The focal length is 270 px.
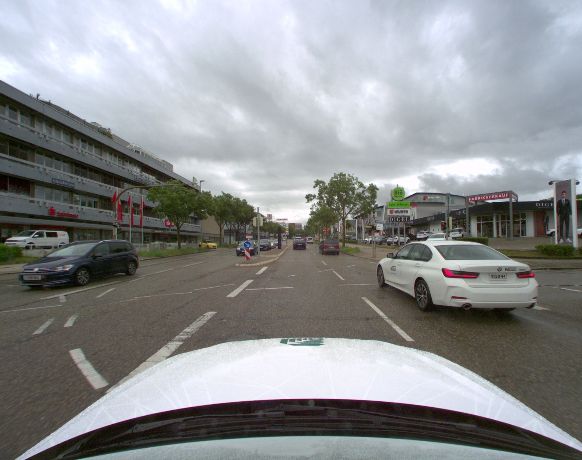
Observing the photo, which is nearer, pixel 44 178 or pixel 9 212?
pixel 9 212

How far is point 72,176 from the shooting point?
35.3 m

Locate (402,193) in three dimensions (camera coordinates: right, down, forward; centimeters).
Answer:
(1532, -484, 3588)

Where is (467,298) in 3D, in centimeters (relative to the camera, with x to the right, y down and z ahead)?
(284, 109, 416)

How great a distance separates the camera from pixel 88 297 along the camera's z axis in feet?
24.5

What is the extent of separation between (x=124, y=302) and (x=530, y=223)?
45.6m

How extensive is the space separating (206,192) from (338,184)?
18.1 m

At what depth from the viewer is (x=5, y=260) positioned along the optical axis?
69.7 ft

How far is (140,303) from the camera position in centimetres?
642

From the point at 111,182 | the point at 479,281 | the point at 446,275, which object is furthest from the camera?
the point at 111,182

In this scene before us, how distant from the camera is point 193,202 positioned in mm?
33921

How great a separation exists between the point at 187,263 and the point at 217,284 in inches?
419

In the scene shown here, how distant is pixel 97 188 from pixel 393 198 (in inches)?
1661

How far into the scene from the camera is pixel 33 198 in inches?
1192

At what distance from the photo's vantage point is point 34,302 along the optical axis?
7086 millimetres

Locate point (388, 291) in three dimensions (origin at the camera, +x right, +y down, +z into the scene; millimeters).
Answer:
(2764, 1728, 7403)

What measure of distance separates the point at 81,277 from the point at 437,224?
53524 millimetres

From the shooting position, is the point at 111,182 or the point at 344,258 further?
the point at 111,182

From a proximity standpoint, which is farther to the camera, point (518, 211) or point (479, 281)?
point (518, 211)

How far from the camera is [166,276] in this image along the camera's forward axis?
39.1 ft

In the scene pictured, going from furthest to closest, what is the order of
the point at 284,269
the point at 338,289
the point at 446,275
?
the point at 284,269, the point at 338,289, the point at 446,275

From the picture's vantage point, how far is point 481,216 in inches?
1737

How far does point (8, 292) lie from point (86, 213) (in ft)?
113
